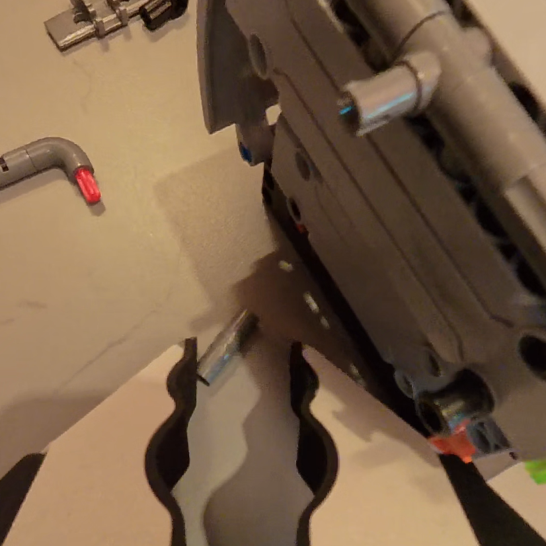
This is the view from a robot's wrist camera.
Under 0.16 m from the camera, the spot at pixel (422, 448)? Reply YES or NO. YES
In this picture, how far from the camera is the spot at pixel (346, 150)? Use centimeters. about 8.9 cm
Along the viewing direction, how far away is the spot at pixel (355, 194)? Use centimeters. about 9.5 cm
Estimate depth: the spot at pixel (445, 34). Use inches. about 2.6 in
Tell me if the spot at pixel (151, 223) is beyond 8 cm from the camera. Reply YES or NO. YES
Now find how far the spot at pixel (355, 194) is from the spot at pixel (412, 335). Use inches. about 1.2 in
